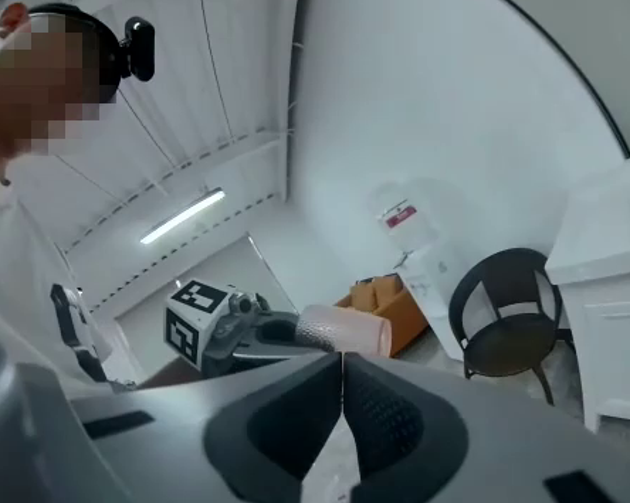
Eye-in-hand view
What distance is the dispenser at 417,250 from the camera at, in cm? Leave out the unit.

121.8

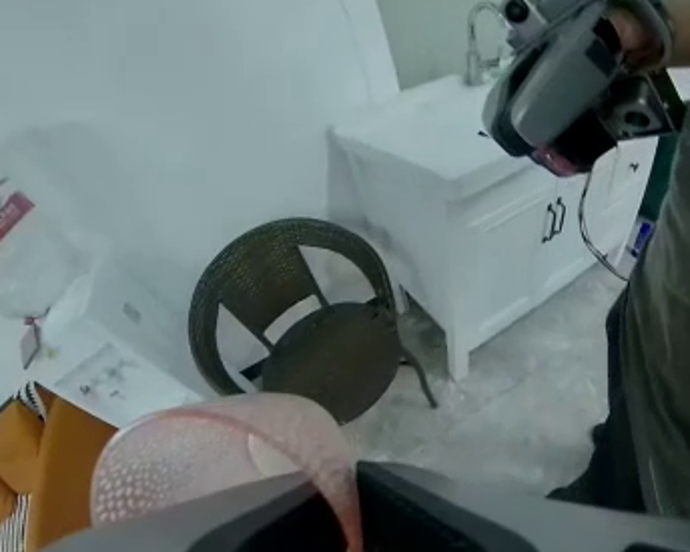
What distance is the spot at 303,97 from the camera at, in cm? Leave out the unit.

78.9

